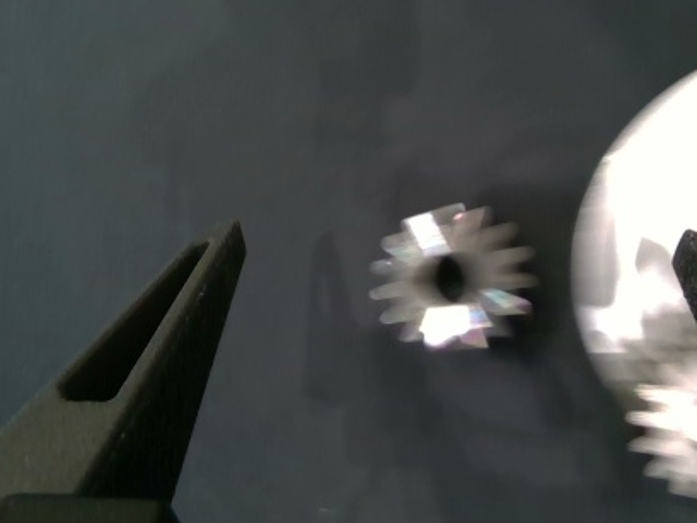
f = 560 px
Compare the spot at pixel x=420, y=298 with the spot at pixel x=82, y=264: which one is closer to the camera?
Answer:
spot at pixel x=420, y=298
What distance is the spot at pixel x=86, y=304 from the camera at, in inches? Roughly is fine.
Answer:
9
Distance from camera: which is greater, the spot at pixel x=79, y=0 or the spot at pixel x=656, y=285?
Answer:
spot at pixel x=79, y=0
Depth reading at the spot at pixel x=266, y=126, in inches? Roughly is fine.
Answer:
8
Compute the depth of the spot at pixel x=351, y=281 in camera coordinates. In inches, please. Roughly is fine.
Answer:
8
Estimate how far the spot at pixel x=82, y=264 lies from the spot at pixel x=351, y=281 in the physical scene. In inches, please. Roughly is fine.
Answer:
4
What is the direct line distance between the spot at pixel x=79, y=0 and the spot at pixel x=656, y=285, in inches? Roughly is fine.
Answer:
9
